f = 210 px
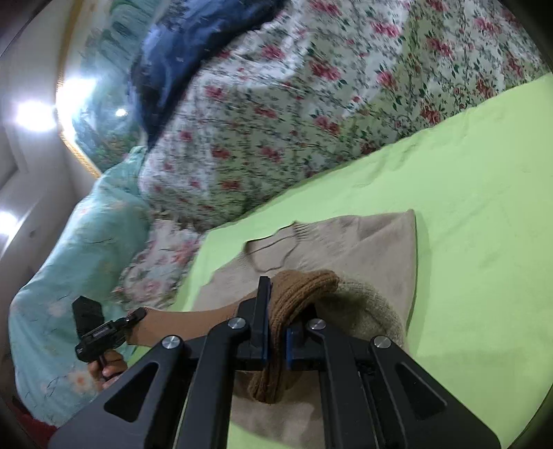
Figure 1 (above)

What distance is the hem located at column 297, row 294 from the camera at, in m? ~0.090 meters
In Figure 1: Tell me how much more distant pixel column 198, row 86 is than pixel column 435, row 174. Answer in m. ~0.136 meters
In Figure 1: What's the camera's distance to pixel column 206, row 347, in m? ~0.063 meters
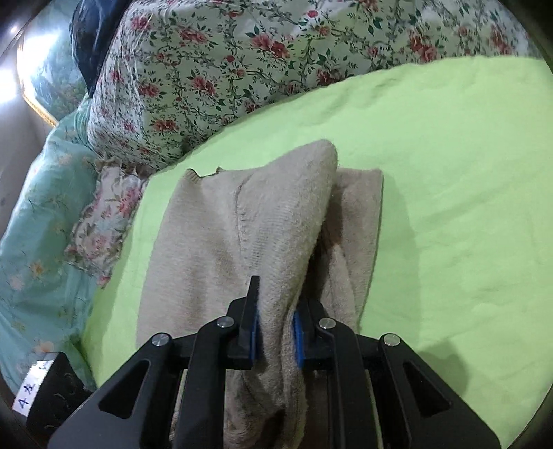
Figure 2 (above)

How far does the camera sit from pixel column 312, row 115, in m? ~0.235 meters
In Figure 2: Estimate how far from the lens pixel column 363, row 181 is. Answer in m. ~0.154 meters
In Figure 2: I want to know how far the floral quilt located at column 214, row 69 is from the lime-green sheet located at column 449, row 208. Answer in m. ~0.350 meters
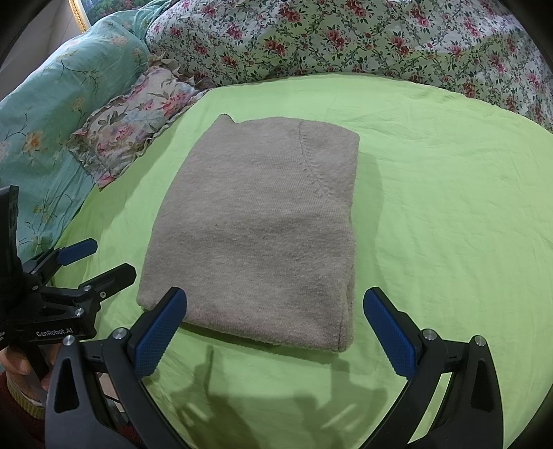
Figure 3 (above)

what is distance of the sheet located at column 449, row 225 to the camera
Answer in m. ~0.180 meters
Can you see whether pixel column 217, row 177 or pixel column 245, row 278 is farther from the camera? Pixel column 217, row 177
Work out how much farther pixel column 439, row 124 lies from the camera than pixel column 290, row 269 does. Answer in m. ~0.083 meters
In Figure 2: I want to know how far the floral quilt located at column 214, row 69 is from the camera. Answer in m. ~0.256 meters
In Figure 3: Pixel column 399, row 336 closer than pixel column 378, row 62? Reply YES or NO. YES
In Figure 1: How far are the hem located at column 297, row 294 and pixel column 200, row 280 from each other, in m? ~0.542 meters
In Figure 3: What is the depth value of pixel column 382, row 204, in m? ~0.225 meters
